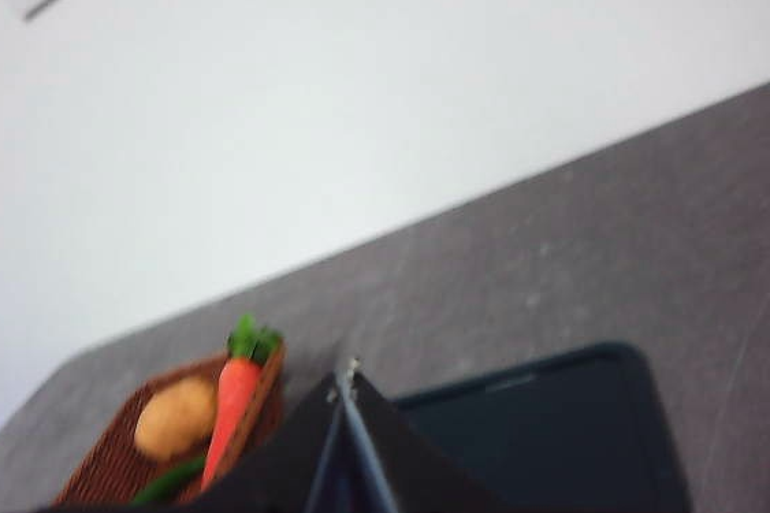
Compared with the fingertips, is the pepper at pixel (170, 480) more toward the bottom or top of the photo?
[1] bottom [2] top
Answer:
[1]
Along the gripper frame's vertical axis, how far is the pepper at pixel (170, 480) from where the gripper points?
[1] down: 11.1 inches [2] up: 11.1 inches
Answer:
[1]
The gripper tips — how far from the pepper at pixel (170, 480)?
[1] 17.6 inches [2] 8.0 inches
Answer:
[1]
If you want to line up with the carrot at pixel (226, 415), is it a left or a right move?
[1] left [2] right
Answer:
[1]
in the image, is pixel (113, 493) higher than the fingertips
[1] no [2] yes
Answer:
[1]
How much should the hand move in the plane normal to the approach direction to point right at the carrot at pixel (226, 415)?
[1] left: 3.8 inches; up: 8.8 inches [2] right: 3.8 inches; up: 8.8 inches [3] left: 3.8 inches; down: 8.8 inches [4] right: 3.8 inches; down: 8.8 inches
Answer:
[3]
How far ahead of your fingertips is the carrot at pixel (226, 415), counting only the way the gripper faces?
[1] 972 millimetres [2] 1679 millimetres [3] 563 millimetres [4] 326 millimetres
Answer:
[4]
